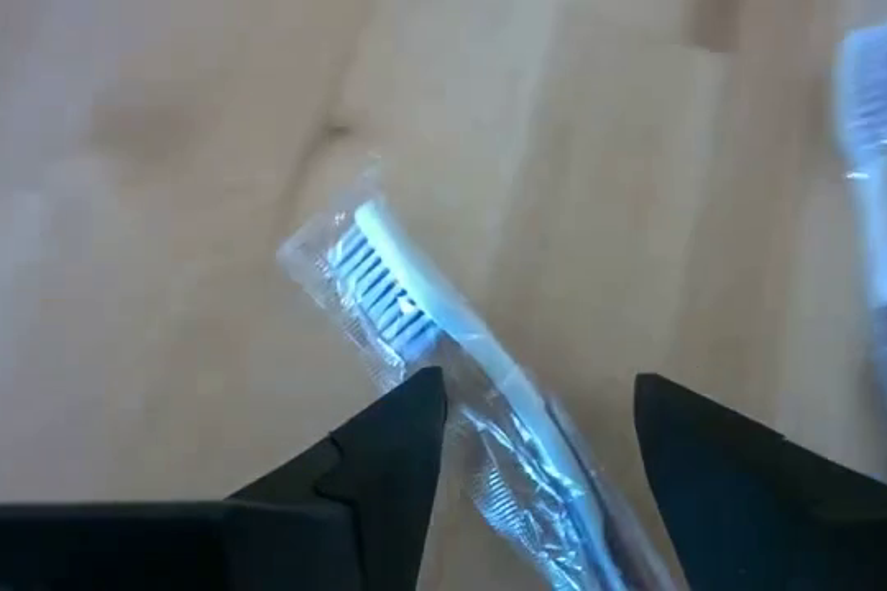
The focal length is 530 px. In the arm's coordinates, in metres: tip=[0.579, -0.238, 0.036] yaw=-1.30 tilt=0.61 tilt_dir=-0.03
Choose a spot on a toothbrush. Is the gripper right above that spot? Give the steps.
Toothbrush: pixel (882, 114)
Where the gripper would land: (540, 392)
Gap right in the picture: about 0.083 m
Gap up in the picture: about 0.066 m
Picture right, in the arm's axes = (cos(yaw), sin(yaw)) = (cos(-1.30), sin(-1.30)) = (0.267, -0.964)
Picture up, in the arm's axes = (-sin(yaw), cos(yaw)) = (0.964, 0.267)
Move = gap right * picture right + gap up * picture up = 0.083 * (0.267, -0.964) + 0.066 * (0.964, 0.267) = (0.086, -0.062) m
Target = tip + move = (0.579, -0.238) + (0.086, -0.062) = (0.665, -0.300) m
Length of the move = sqrt(0.086^2 + (-0.062)^2) = 0.106 m
Lined up (within 0.02 m)? 0.106 >= 0.02, so no
